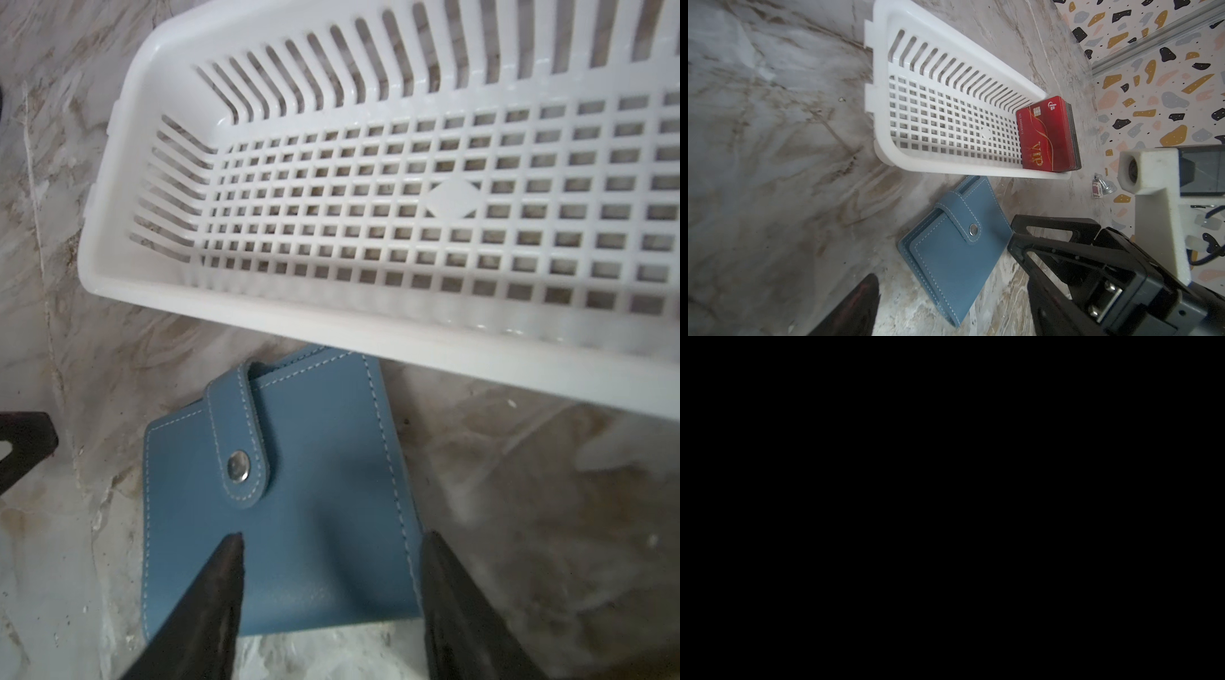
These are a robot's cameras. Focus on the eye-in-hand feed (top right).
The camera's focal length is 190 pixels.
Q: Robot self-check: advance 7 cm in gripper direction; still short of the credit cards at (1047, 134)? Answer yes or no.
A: Yes.
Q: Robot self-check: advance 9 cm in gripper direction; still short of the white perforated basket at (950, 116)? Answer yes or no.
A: Yes.
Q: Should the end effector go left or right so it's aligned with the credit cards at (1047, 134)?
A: For alignment with the credit cards at (1047, 134), the direction of travel is right.
